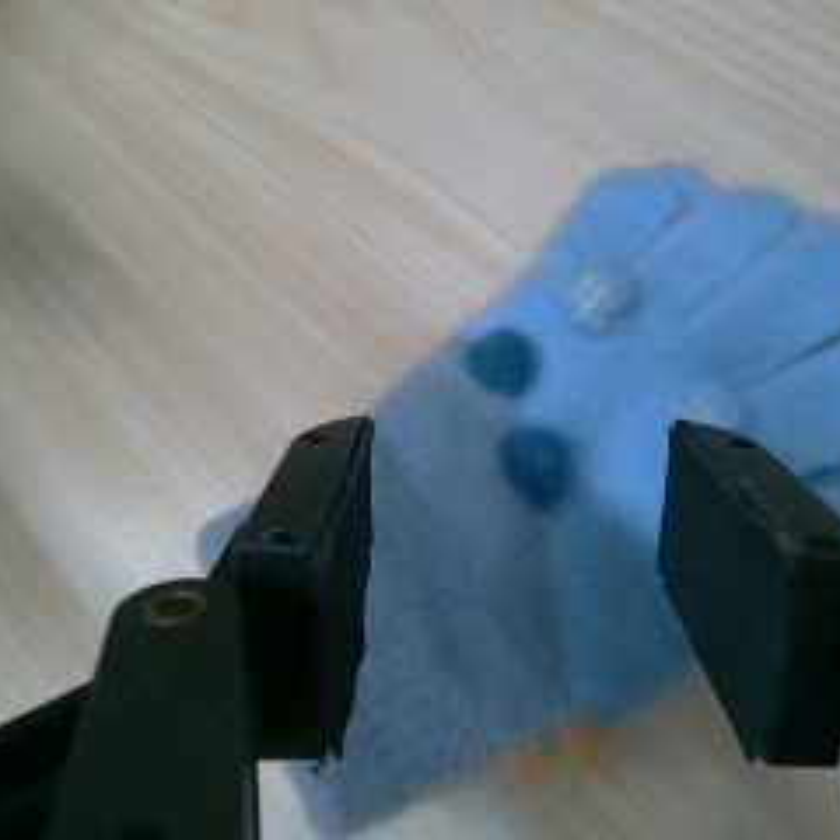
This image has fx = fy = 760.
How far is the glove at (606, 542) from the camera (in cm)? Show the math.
Physical size ~ 7.6 cm
Endpoints: (487, 306), (675, 677)
Size in pixels = sqrt((675 - 487)**2 + (677 - 306)**2) = 416 px
Depth = focal length * physical size / size in pixels = 760 * 7.6 / 416 = 13.9 cm
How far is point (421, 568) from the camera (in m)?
0.127
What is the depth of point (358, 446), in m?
0.097
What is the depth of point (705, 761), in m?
0.132
